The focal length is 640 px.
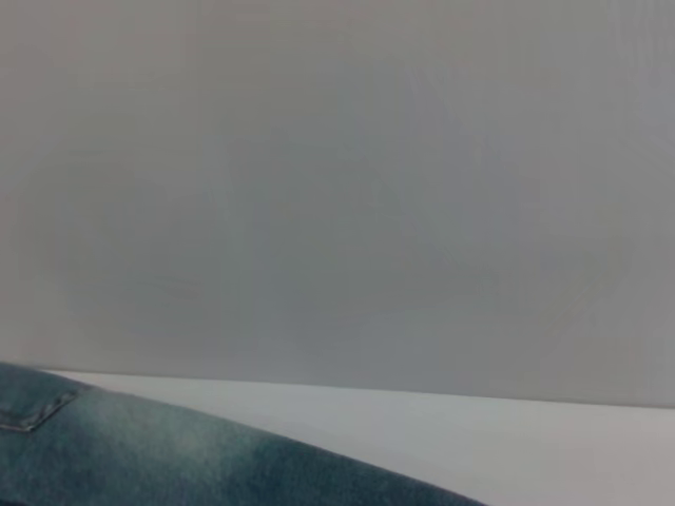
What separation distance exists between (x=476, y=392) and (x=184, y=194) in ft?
0.776

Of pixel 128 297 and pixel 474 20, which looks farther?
pixel 128 297

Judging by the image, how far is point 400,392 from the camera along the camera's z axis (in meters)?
0.450

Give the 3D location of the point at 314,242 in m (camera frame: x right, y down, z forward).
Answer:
(-0.019, -0.008, 0.410)

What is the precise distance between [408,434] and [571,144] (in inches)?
8.05

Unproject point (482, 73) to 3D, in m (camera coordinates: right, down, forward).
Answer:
(0.067, -0.089, 0.314)

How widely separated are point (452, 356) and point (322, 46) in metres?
0.209

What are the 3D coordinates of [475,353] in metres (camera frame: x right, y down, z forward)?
(0.083, 0.063, 0.406)

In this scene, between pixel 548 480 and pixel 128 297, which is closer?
pixel 548 480

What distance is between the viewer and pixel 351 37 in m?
0.329

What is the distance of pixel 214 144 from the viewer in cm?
40.1

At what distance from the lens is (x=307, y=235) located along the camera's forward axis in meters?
0.410

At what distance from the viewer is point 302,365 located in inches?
18.97

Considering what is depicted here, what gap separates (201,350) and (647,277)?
339mm

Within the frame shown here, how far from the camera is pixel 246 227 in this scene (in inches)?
16.81

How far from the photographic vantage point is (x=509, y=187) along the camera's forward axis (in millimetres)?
339

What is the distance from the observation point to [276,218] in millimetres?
412

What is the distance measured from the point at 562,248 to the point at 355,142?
0.416 ft

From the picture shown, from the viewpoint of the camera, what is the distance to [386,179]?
0.365 m

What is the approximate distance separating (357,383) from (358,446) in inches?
2.43
